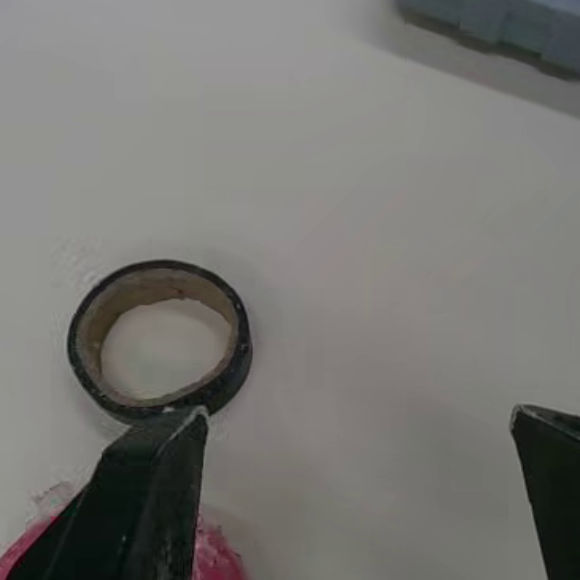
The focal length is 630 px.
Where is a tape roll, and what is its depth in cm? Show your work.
Pixel: (148, 283)
Endpoints: (67, 352), (248, 327)
Size in pixels = sqrt((248 - 67)^2 + (352 - 327)^2) = 183 px
True size ≈ 4.3 cm
Depth = focal length * true size / size in pixels = 630 * 4.3 / 183 = 14.8 cm
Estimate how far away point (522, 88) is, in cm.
17.9
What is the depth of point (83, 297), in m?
0.152
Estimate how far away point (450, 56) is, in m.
0.183
